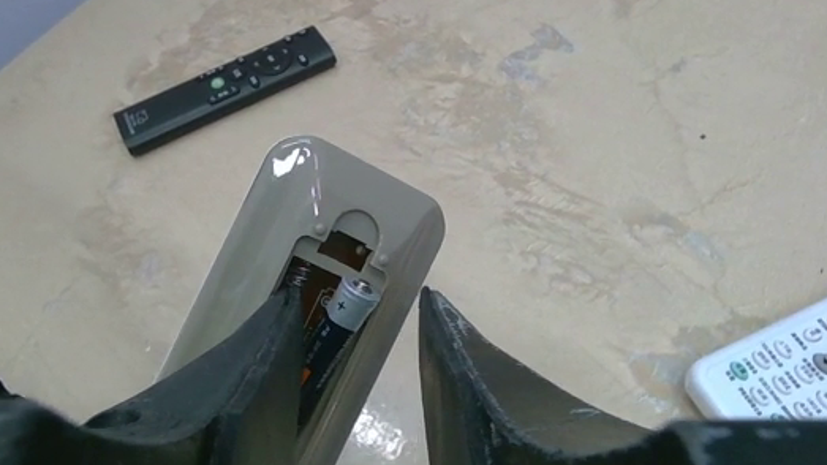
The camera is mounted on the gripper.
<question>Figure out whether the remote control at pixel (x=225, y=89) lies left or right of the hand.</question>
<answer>For the remote control at pixel (x=225, y=89), it's left.</answer>
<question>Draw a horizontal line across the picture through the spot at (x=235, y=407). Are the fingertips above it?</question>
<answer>Yes.</answer>
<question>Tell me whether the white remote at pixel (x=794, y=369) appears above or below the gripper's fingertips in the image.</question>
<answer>The white remote at pixel (x=794, y=369) appears below the gripper's fingertips in the image.</answer>
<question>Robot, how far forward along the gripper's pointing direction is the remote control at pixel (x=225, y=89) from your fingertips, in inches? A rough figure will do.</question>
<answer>Estimated 10 in.</answer>
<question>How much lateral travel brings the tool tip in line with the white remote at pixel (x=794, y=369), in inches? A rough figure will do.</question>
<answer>Best guess: 7 in to the right.</answer>
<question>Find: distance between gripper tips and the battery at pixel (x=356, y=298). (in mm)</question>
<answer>My estimate: 4 mm.</answer>
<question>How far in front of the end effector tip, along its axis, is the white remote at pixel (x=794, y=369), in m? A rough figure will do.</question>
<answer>It's 0.04 m.</answer>
